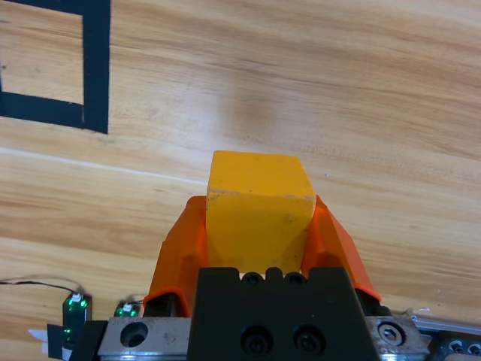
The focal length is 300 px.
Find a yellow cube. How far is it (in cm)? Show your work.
Pixel: (261, 195)
Opposite edges: (207, 209), (312, 216)
Span in the image = sqrt((312 - 207)^2 + (216 - 209)^2) = 105 px
True span: about 4.1 cm
Distance from the camera = focal length * true span / span in the image = 300 * 4.1 / 105 = 11.7 cm
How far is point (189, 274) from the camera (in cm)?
9.6
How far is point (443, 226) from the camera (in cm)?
27.6
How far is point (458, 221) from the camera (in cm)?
27.4
